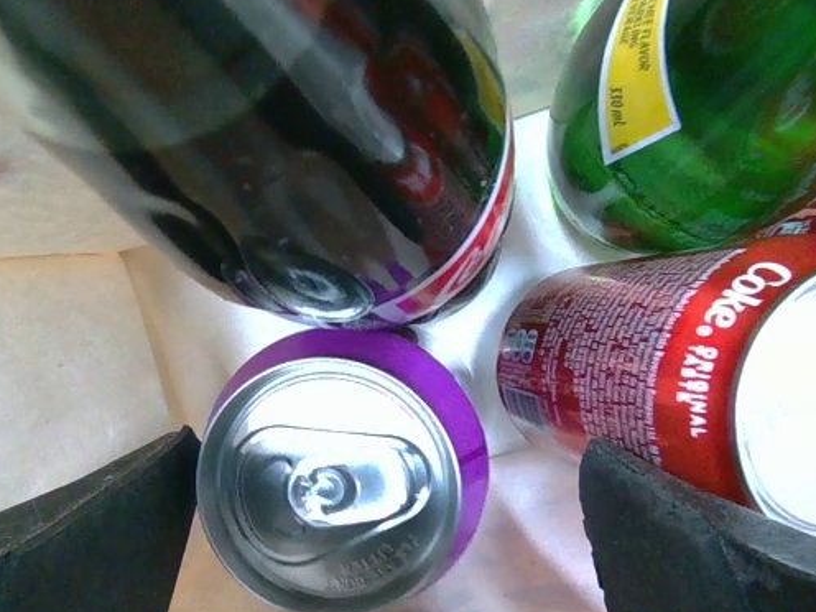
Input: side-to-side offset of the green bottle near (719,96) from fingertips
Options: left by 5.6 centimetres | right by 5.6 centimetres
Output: right by 5.6 centimetres
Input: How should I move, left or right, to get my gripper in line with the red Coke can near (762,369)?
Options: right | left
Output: right
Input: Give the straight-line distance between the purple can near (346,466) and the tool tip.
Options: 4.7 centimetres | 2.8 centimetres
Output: 2.8 centimetres
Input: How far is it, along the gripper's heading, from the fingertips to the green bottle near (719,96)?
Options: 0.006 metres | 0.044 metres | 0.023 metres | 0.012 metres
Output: 0.023 metres
